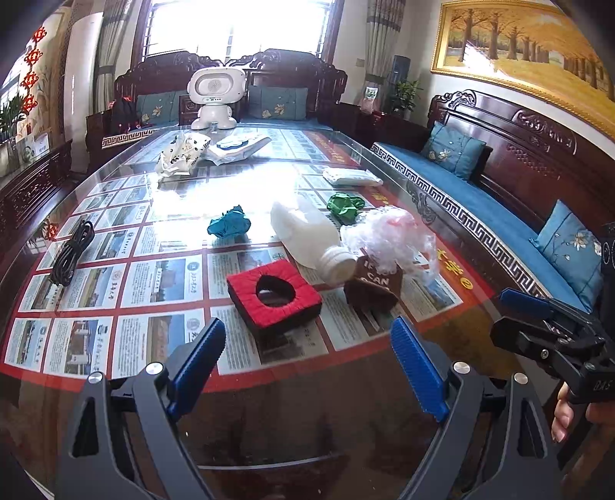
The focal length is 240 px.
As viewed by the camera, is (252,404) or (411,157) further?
(411,157)

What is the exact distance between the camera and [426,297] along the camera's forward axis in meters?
0.274

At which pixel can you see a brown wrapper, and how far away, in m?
[373,285], 0.233 m

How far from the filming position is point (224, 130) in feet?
2.910

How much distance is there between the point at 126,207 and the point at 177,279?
23.6 centimetres

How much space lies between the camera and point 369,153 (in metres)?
0.857

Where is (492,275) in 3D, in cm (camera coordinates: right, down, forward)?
(34.3, 3.4, 34.1)

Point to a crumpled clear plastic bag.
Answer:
(388,239)

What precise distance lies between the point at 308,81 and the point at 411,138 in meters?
1.065

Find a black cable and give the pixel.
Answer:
[73, 252]

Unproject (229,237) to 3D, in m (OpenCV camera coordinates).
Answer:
(-0.107, -0.026, 0.305)

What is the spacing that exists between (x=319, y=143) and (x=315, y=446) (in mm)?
908

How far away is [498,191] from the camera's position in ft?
3.645

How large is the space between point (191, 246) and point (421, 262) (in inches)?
12.21

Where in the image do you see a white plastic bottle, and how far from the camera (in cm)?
(308, 240), 25.5 cm

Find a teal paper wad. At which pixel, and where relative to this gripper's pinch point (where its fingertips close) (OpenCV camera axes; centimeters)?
[229,227], offset (-9.9, -7.1, 15.2)

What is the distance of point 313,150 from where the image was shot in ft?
2.422

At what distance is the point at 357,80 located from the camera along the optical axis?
187.0 centimetres

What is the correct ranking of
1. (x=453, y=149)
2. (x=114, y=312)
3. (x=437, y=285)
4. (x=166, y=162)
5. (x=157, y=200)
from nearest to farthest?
(x=114, y=312) → (x=437, y=285) → (x=157, y=200) → (x=166, y=162) → (x=453, y=149)

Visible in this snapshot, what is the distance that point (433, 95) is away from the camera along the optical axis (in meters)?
1.535

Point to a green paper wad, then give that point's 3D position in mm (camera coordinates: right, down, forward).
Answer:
(346, 206), at (61, -81, 375)

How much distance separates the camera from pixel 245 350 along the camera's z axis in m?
0.190

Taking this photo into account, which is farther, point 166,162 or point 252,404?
point 166,162
